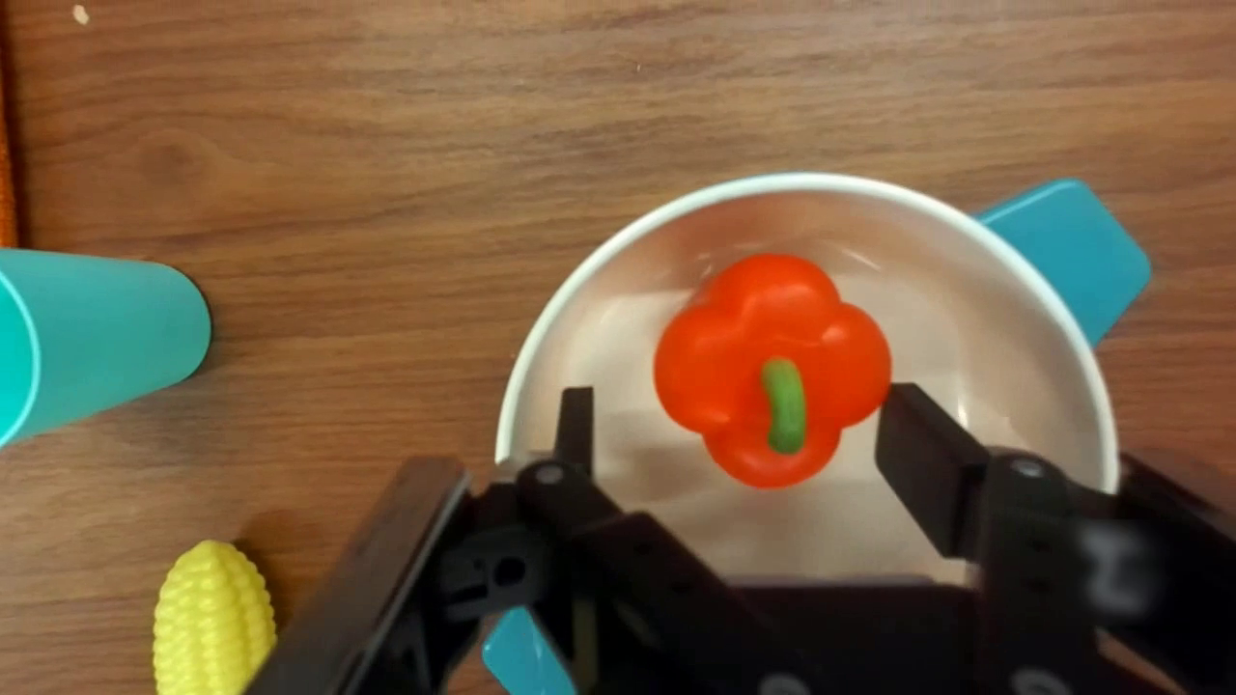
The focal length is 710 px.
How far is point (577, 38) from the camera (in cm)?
20.9
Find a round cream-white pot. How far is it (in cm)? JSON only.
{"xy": [932, 298], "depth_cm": 17.8}
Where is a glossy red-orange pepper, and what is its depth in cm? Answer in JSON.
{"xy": [725, 361], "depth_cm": 16.4}
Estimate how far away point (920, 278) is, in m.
0.17
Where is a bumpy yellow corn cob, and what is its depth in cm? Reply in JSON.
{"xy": [212, 619], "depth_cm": 20.8}
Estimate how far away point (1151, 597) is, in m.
0.11
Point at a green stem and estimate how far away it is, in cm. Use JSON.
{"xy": [786, 405], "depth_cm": 15.3}
